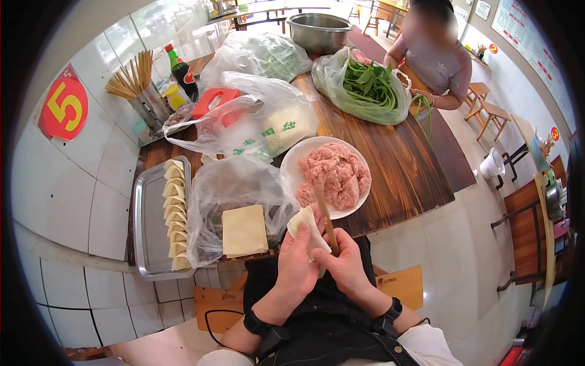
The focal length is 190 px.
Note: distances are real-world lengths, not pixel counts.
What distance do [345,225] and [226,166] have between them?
0.969 feet

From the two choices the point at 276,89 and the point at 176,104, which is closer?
the point at 276,89

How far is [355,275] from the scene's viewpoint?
270mm

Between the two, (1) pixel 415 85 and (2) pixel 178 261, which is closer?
(2) pixel 178 261

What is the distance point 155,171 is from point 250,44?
58.7 cm

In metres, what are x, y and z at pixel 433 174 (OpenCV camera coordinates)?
(0.396, -0.032, 0.434)

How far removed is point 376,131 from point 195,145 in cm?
46.4

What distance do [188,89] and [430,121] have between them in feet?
3.152

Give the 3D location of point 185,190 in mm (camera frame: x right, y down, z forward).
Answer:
(-268, 11, 394)

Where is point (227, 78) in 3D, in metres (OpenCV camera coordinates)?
(-0.092, -0.144, 0.207)

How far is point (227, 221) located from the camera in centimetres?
37.6

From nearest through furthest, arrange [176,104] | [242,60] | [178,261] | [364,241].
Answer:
[178,261]
[242,60]
[176,104]
[364,241]

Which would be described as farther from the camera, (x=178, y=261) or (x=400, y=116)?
(x=400, y=116)

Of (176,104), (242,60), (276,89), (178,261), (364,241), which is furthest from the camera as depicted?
(364,241)

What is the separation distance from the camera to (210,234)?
37.2 cm

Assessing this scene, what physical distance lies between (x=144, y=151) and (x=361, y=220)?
0.713 meters

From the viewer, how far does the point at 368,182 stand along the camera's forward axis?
1.236 feet

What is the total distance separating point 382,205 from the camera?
0.400m

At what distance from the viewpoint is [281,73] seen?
541 millimetres

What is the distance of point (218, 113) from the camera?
402 millimetres

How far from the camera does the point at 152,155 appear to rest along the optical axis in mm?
479

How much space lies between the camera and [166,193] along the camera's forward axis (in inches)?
14.63

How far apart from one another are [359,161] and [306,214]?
6.76 inches
